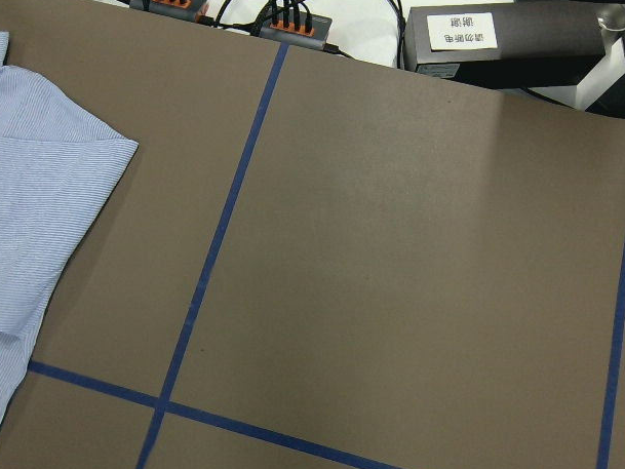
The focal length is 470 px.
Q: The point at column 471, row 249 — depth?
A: 473 mm
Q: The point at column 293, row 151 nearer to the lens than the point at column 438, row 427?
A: no
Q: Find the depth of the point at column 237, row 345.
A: 454 mm
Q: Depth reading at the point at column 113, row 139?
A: 509 mm
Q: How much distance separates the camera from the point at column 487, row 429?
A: 433 mm
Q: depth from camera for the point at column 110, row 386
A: 447 mm
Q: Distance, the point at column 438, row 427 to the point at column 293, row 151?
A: 305 mm
